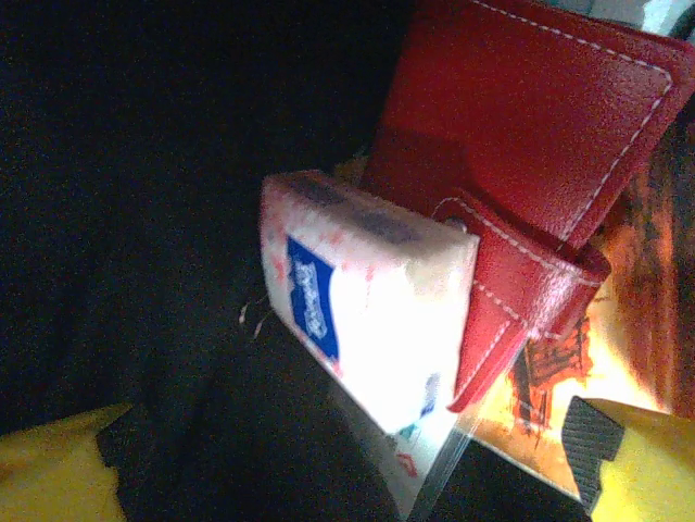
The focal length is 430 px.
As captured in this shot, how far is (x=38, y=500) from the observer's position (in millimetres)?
62

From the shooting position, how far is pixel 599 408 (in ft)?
0.27

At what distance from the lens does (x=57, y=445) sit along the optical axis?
0.07 m

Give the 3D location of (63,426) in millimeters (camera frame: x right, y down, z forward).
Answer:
(-53, 30, 79)

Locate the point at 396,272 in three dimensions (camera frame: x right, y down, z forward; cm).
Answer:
(1.1, 0.1, 9.5)

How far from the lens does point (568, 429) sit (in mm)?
91

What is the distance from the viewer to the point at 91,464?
0.243ft

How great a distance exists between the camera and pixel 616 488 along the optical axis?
7.6cm

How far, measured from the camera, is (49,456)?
0.223 feet

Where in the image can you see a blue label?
(314, 298)

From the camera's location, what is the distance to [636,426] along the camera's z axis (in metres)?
0.07
